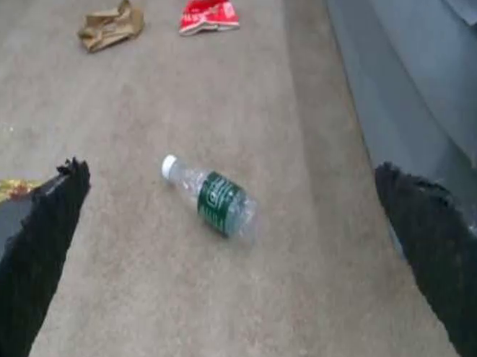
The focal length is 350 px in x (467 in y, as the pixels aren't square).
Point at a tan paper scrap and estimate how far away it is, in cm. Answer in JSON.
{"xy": [110, 27], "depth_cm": 92.6}
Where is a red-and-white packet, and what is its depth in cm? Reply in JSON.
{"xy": [209, 11], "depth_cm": 98.0}
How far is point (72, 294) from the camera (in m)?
0.507
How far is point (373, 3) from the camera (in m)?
0.604
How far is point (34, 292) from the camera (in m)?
0.087
